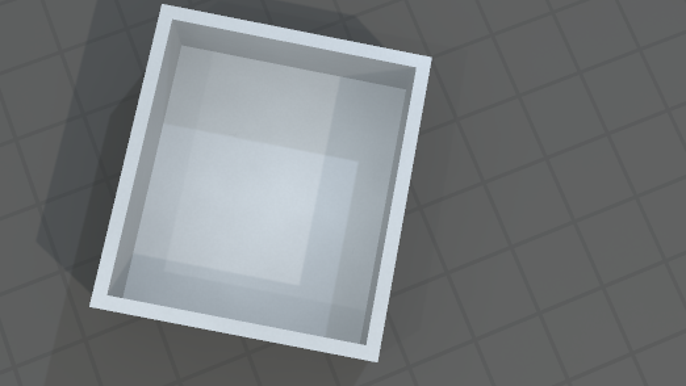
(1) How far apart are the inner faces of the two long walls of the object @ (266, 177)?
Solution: 7.0 cm.
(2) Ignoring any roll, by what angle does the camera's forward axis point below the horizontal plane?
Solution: 81 deg.
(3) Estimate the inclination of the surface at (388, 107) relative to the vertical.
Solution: 90 deg.
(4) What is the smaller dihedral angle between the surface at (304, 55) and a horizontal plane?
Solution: 90 deg.
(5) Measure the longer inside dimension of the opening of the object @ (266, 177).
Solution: 7.8 cm.
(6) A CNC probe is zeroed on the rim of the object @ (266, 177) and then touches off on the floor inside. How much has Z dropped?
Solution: 2.5 cm.
